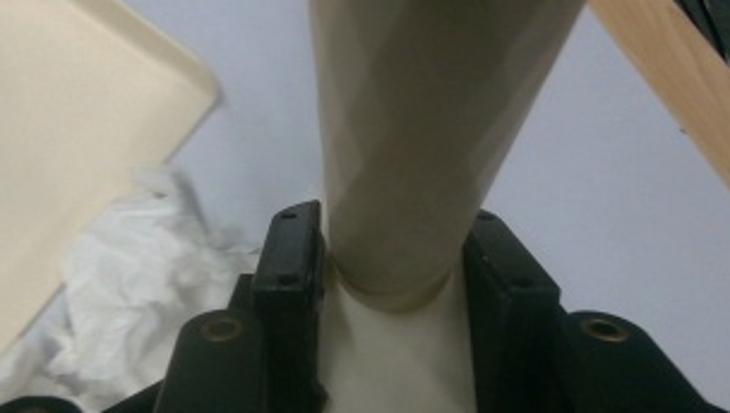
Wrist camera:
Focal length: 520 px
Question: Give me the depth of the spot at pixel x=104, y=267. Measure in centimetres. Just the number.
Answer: 15.2

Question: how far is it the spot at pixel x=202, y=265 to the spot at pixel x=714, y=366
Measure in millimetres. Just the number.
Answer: 196

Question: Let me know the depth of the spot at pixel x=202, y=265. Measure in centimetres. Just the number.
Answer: 16.1

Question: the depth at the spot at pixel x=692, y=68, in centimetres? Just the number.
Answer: 32.0

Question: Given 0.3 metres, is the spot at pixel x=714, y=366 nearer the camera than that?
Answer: yes

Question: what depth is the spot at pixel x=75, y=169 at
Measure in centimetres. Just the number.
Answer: 17.2

